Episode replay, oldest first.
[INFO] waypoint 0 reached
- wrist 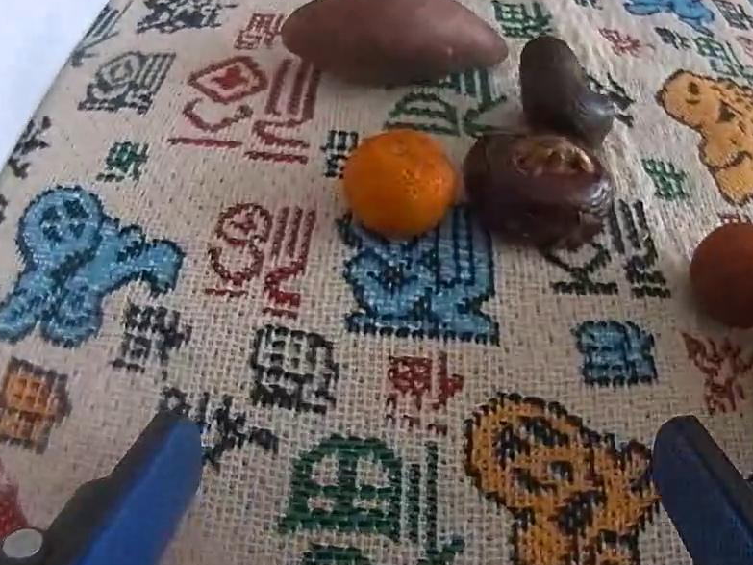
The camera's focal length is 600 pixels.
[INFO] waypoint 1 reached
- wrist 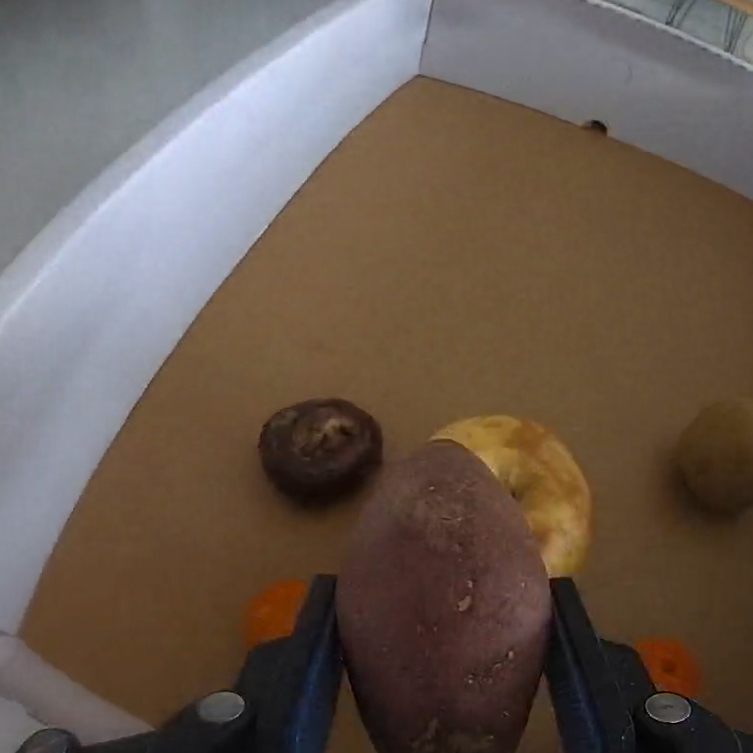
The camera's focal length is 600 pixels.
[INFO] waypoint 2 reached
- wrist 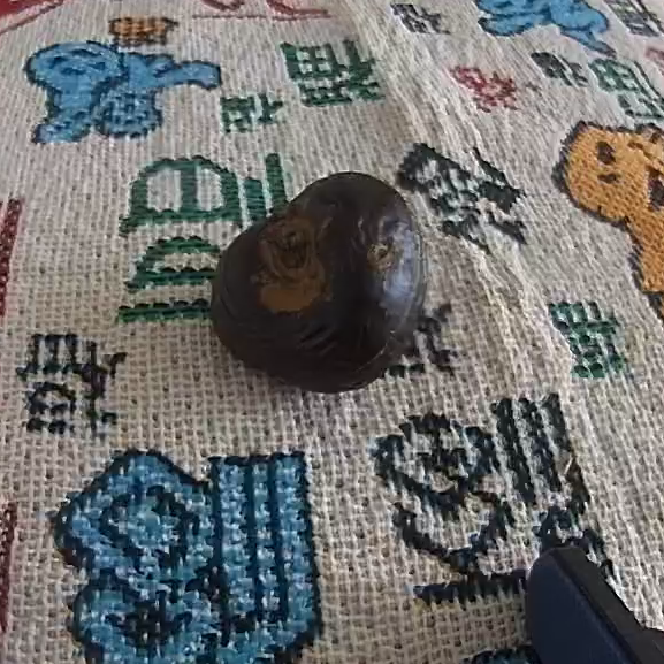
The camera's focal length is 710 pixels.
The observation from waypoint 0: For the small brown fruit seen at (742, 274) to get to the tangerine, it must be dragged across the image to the left.
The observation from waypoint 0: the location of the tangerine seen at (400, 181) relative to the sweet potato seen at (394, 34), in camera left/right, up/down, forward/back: 0.4 cm right, 5.7 cm down and 3.9 cm back
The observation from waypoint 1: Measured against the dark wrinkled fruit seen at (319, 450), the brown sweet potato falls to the right in the image.
